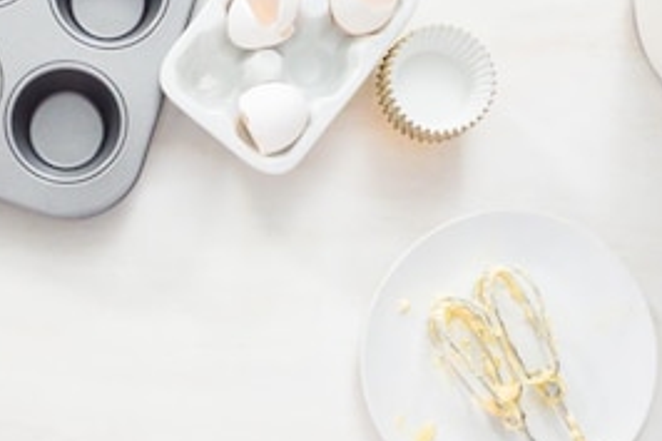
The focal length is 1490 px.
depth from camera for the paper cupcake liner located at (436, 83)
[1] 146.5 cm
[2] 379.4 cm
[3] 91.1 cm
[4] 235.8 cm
[3] 91.1 cm

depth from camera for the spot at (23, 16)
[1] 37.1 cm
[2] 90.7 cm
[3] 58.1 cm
[2] 90.7 cm

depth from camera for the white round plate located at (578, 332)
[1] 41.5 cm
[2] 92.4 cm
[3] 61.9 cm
[2] 92.4 cm

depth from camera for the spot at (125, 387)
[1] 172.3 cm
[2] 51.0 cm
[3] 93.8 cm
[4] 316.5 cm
[3] 93.8 cm

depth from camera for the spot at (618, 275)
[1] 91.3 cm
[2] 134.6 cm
[1] 91.3 cm

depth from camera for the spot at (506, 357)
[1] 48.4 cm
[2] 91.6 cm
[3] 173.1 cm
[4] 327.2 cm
[2] 91.6 cm

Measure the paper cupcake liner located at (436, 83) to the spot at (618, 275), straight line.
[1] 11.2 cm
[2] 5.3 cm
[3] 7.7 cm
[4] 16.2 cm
[4] 16.2 cm

